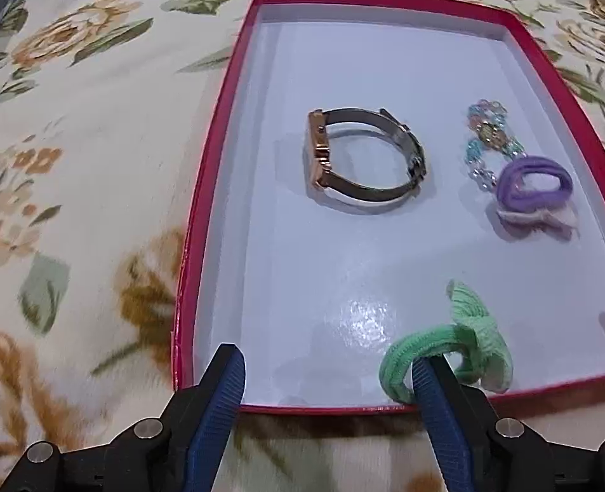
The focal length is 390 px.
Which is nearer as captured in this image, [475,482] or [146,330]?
[475,482]

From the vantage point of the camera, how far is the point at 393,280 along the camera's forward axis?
16.3 centimetres

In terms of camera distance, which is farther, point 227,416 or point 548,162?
point 548,162

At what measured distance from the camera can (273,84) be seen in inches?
9.19

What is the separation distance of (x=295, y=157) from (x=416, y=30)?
178 millimetres

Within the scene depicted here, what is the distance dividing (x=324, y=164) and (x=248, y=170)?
43 millimetres

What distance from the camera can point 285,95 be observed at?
0.749 ft

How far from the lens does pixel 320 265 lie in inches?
6.59

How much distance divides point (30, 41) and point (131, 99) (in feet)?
0.90

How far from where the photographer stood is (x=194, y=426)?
0.08 m

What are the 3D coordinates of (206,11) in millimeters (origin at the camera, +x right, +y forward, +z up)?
(-99, 331, 233)

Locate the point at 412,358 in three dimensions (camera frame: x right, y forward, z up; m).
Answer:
(0.032, 0.110, -0.033)

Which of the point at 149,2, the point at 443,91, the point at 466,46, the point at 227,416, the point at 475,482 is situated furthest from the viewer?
the point at 149,2

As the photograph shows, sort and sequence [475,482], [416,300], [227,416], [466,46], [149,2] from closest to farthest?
1. [475,482]
2. [227,416]
3. [416,300]
4. [466,46]
5. [149,2]

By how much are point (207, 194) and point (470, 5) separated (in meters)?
0.26

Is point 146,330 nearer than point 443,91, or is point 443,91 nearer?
point 146,330

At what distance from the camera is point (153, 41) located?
30.8cm

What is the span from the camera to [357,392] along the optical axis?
0.14 metres

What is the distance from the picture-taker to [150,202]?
20.3cm

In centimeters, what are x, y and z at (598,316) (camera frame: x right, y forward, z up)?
(14.4, 14.8, -3.4)

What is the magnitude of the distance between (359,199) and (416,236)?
0.102 ft

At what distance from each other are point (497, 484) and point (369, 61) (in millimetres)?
258

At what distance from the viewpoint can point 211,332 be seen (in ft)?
0.50
